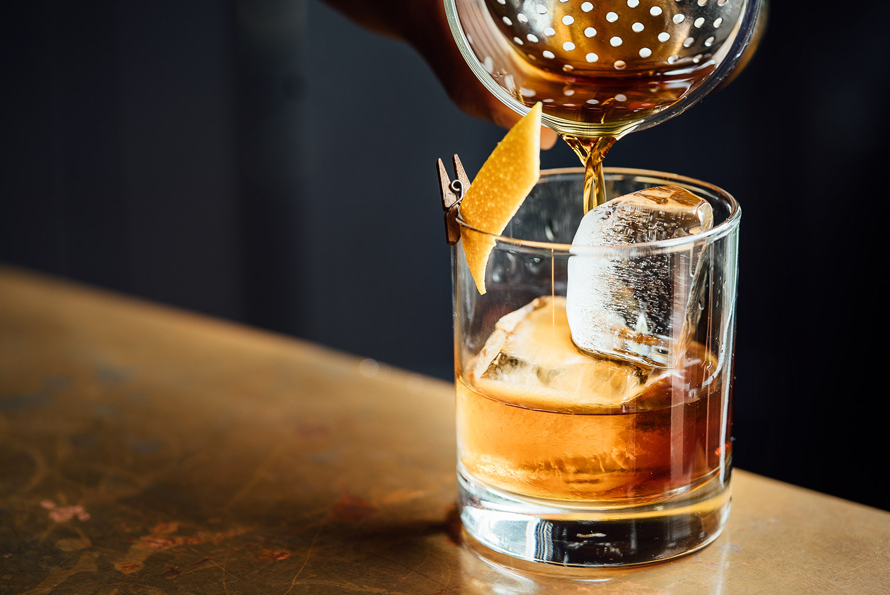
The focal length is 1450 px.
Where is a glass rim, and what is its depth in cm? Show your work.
Location: (626, 247)
Edge pixels: (460, 226), (740, 208)
Apparent size = sqrt((740 - 460)^2 + (226 - 208)^2) = 281 px
True size ≈ 7.8 cm
Depth = focal length * true size / apparent size = 1450 * 7.8 / 281 = 40.2 cm
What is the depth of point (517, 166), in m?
0.404
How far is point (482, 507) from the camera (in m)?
0.429
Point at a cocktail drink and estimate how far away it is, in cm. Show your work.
Location: (598, 372)
Edge pixels: (574, 565), (625, 172)
Apparent size = sqrt((625 - 574)^2 + (565 - 172)^2) = 396 px
True size ≈ 11.2 cm
Depth = focal length * true size / apparent size = 1450 * 11.2 / 396 = 41.0 cm
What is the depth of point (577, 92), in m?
0.410
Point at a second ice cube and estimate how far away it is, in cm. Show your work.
Location: (639, 277)
Edge pixels: (616, 357), (662, 186)
Apparent size = sqrt((662 - 616)^2 + (357 - 186)^2) = 177 px
True size ≈ 4.9 cm
Depth = focal length * true size / apparent size = 1450 * 4.9 / 177 = 40.1 cm
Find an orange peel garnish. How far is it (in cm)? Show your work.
Location: (501, 190)
Edge pixels: (473, 279), (539, 103)
Apparent size = sqrt((539 - 473)^2 + (279 - 103)^2) = 188 px
True size ≈ 5.3 cm
Depth = focal length * true size / apparent size = 1450 * 5.3 / 188 = 40.9 cm
